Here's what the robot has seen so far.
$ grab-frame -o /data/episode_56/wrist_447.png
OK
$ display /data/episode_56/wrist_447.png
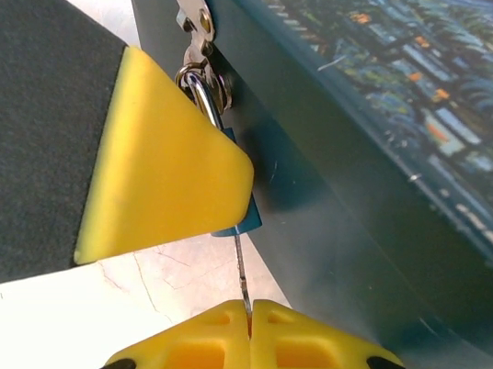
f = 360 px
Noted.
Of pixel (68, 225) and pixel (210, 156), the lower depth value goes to pixel (68, 225).
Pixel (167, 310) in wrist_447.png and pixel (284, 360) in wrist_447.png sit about 100 millimetres from each other.
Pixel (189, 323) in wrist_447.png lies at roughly 77 millimetres from the camera.
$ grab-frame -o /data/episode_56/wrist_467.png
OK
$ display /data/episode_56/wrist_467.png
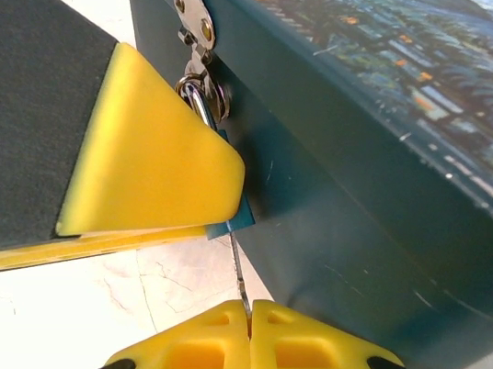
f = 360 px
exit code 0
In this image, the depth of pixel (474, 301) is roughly 46 millimetres.
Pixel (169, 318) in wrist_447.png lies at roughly 157 millimetres from the camera.
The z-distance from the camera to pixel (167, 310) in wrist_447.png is 159 millimetres.
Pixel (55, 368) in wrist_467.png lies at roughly 171 millimetres from the camera.
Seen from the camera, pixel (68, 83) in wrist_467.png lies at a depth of 61 millimetres.
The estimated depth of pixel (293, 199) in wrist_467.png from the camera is 89 millimetres.
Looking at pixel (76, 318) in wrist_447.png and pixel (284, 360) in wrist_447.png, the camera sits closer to pixel (284, 360) in wrist_447.png.
